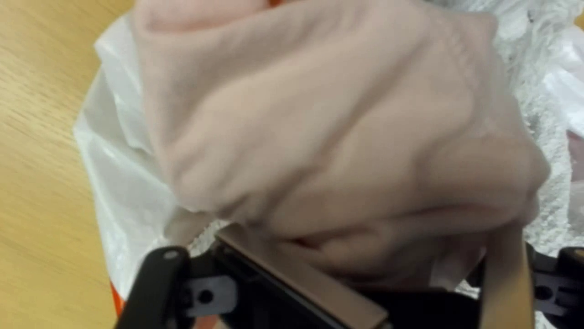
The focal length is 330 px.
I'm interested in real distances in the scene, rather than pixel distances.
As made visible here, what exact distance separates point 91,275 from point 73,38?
169 mm

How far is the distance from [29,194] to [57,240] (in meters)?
0.04

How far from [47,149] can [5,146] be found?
23 mm

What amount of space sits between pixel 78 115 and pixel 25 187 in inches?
2.52

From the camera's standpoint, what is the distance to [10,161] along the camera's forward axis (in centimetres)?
20.2

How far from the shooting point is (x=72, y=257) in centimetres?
23.8

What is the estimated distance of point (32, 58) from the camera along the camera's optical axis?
178mm

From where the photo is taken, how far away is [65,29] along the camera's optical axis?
0.567 ft

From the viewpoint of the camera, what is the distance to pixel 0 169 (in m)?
0.20

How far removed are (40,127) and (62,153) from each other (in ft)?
0.06

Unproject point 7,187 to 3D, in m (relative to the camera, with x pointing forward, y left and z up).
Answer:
(0.208, 0.178, -0.013)

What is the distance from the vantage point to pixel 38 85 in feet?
0.60

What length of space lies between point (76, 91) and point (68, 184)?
6.2 centimetres

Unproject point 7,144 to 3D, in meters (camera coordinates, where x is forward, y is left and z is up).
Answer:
(0.197, 0.168, 0.013)

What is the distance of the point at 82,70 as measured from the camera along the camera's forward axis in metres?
0.18

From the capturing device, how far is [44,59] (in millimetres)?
179

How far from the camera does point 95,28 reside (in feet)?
0.57

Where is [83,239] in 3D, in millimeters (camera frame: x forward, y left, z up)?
(232, 145, -50)
